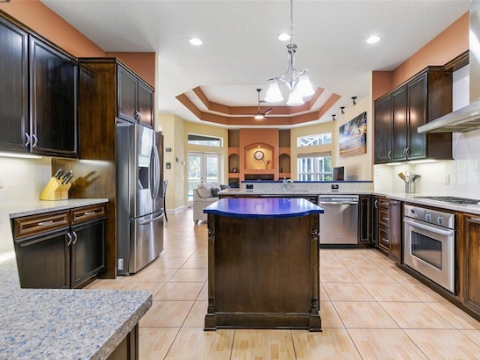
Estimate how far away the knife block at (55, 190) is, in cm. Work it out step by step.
Edge pixels: (39, 196), (68, 196)
Real size ≈ 29.7 cm
Size in the image = 68 - 39 = 29 px
Focal length ≈ 280 px
Depth = focal length × real size / size in the image = 280 × 29.7 / 29 = 286.8 cm
